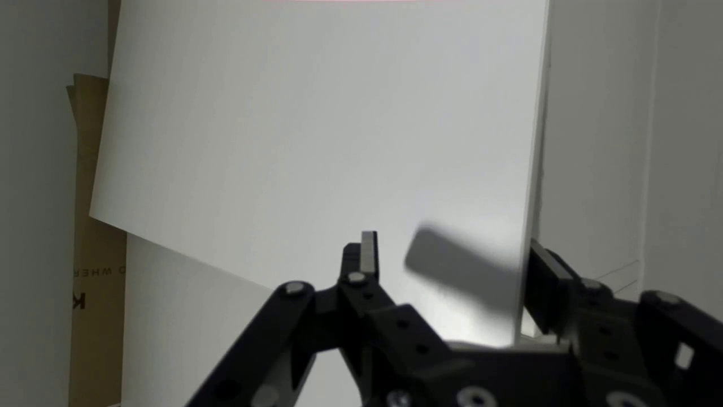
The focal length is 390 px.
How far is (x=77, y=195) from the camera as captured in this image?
0.665 metres

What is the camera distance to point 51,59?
2.877 feet

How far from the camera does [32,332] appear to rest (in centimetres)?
89.1

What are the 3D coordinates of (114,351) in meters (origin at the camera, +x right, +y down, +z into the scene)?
(-0.438, 0.270, 0.704)

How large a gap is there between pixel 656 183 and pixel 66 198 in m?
1.058

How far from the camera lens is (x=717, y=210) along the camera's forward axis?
1.148 feet

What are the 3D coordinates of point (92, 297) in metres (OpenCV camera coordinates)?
(-0.462, 0.166, 0.681)

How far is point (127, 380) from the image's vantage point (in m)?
0.695

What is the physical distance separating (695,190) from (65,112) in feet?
3.615

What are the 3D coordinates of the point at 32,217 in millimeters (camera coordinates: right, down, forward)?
(-735, 33, 881)

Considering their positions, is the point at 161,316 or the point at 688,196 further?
the point at 161,316

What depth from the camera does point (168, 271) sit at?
1.914ft

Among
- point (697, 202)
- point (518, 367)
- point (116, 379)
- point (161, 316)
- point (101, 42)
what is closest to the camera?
point (518, 367)

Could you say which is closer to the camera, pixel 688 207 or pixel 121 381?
pixel 688 207

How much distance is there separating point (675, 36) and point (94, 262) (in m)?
0.867

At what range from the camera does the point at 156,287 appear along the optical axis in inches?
24.38

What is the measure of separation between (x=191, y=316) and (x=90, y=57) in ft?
2.258

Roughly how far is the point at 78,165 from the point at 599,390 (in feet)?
2.587

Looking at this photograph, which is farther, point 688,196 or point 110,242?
point 110,242

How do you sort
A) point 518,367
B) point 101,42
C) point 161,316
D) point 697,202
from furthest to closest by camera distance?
point 101,42, point 161,316, point 697,202, point 518,367

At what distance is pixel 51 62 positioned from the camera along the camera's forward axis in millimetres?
877

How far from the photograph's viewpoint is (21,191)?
2.903 feet

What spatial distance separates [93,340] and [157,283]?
194mm
